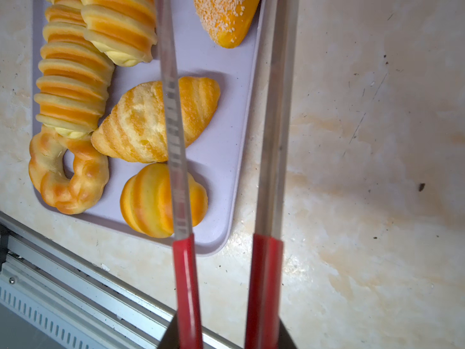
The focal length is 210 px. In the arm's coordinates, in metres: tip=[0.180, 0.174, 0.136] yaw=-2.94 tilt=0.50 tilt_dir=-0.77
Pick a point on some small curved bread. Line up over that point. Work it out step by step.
Small curved bread: pixel (128, 137)
Where the gripper would land: (259, 233)
Error right in the image ≈ -0.112 m
Error up in the image ≈ 0.087 m
Image right, in the arm's axes = (cos(yaw), sin(yaw)) = (cos(-2.94), sin(-2.94)) = (-0.980, -0.200)
Image up, in the arm's axes = (-sin(yaw), cos(yaw)) = (0.200, -0.980)
Move = error right × image right + error up × image up = -0.112 × (-0.980, -0.200) + 0.087 × (0.200, -0.980) = (0.127, -0.063) m
Target = tip + move = (0.180, 0.174) + (0.127, -0.063) = (0.307, 0.111) m
Distance to move = √(0.127² + (-0.063)²) = 0.142 m
Already lined up (within 0.02 m)? 0.142 ≥ 0.02, so no
